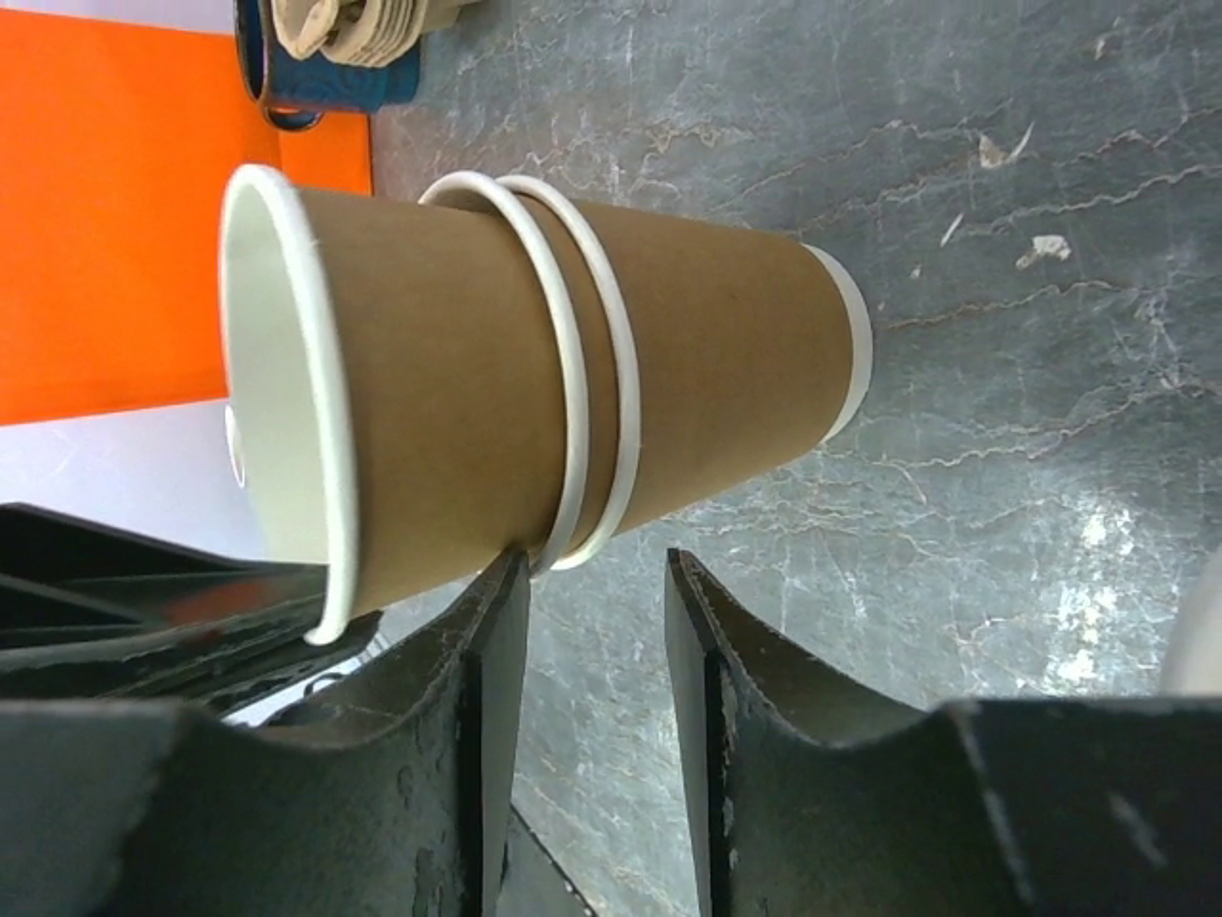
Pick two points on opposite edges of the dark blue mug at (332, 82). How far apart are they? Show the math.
True size ≈ 8.5 cm
Endpoints: (237, 53), (398, 102)
Size in the image = √((398 - 237)² + (102 - 53)²) = 168 px
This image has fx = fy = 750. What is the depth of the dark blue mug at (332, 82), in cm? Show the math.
Distance from the camera = focal length · true size / size in the image = 750 · 8.5 / 168 = 37.9 cm
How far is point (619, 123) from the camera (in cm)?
26.9
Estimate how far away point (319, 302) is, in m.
0.104
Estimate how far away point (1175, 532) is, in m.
0.148
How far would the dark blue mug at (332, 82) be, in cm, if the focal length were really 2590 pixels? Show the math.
Distance from the camera = focal length · true size / size in the image = 2590 · 8.5 / 168 = 131.0 cm
